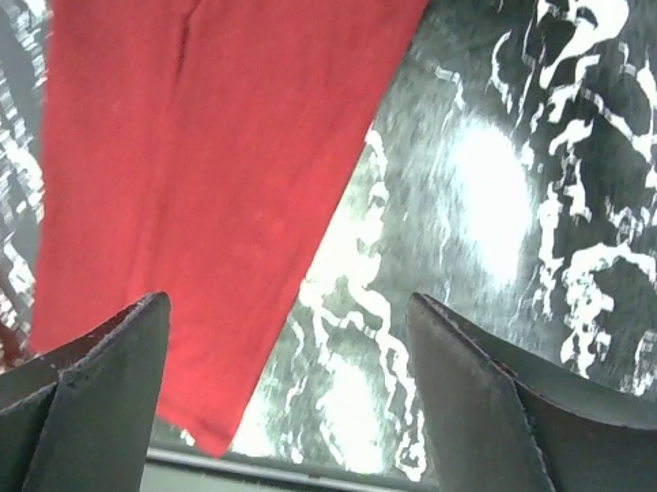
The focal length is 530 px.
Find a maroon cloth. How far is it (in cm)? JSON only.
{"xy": [230, 37], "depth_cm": 32.0}
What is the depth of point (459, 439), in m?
0.10
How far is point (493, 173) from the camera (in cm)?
31.1
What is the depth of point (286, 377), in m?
0.44
